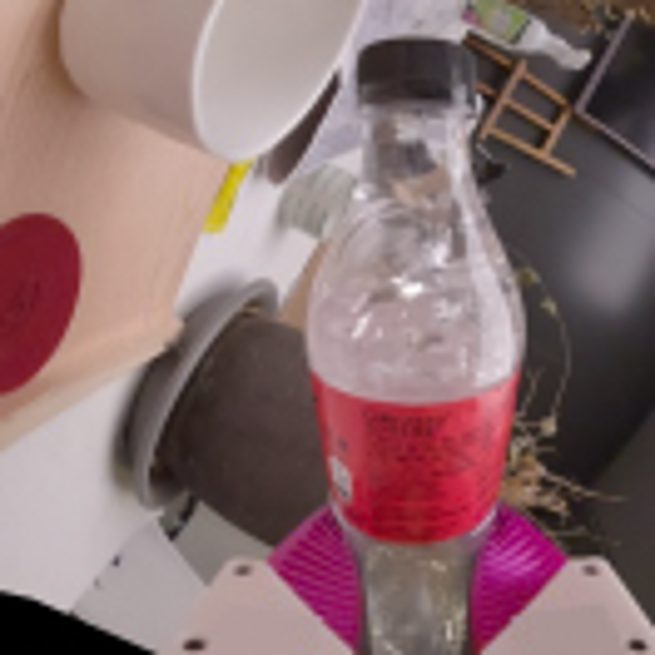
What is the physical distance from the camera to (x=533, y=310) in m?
2.275

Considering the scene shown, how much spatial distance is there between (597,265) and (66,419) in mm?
2520

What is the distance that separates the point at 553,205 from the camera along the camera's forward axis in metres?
2.058

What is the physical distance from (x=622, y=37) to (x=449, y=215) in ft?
8.579

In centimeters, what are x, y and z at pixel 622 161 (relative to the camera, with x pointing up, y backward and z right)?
(94.5, -184.8, 157.1)

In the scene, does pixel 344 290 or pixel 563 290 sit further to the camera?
pixel 563 290

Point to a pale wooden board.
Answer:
[37, 126]

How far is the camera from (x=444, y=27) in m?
0.518

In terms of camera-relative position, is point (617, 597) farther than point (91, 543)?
No

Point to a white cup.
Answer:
(210, 27)

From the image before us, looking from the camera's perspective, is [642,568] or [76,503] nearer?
[76,503]

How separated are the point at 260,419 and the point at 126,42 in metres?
0.299

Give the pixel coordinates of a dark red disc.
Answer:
[17,300]

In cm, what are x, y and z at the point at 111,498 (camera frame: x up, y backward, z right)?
(-16.4, -36.5, -22.3)

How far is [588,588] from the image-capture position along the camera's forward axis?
2.81 inches

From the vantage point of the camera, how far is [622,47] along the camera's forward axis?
61.21 inches

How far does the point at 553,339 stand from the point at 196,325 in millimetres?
2412

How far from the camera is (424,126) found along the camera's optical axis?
0.080 m

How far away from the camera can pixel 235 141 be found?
0.433 feet

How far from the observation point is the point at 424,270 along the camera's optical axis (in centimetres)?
7.9

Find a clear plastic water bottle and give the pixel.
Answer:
(399,334)
